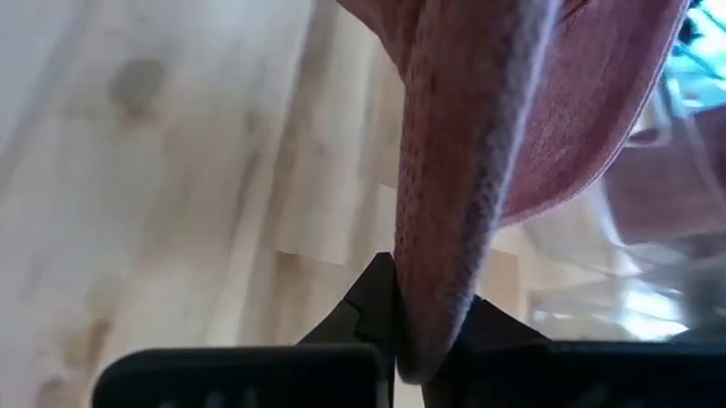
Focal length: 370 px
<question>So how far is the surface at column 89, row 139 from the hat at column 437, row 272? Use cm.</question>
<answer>~15.3 centimetres</answer>
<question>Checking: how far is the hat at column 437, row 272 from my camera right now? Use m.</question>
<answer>~0.064 metres</answer>
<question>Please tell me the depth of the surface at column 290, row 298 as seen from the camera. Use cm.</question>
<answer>~16.6 centimetres</answer>
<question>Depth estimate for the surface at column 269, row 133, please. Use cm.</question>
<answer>~18.4 centimetres</answer>
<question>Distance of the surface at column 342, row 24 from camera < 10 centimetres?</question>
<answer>no</answer>
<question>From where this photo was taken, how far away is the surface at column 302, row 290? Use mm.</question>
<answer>~170 millimetres</answer>
